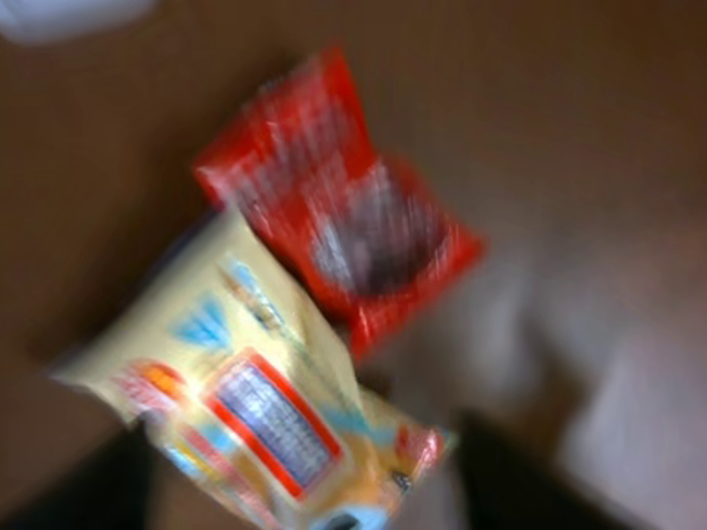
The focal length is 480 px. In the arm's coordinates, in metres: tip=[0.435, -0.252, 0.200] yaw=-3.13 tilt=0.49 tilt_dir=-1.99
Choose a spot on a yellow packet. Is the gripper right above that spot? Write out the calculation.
Yellow packet: at (221, 359)
Going straight down, the gripper lands at: (237, 319)
Offset right in the image ~ -0.009 m
Offset up in the image ~ -0.024 m
Image right, in the arm's axes = (cos(yaw), sin(yaw)) = (cos(-3.13), sin(-3.13)) = (-1.000, -0.012)
Image up, in the arm's axes = (-sin(yaw), cos(yaw)) = (0.012, -1.000)
Move = offset right * image right + offset up * image up = -0.009 * (-1.000, -0.012) + (-0.024) * (0.012, -1.000) = (0.009, 0.024) m
Target = tip + move = (0.435, -0.252) + (0.009, 0.024) = (0.444, -0.228) m
Length of the move = sqrt(0.009**2 + 0.024**2) = 0.026 m
Lined up (within 0.02 m)? 0.026 >= 0.02, so no
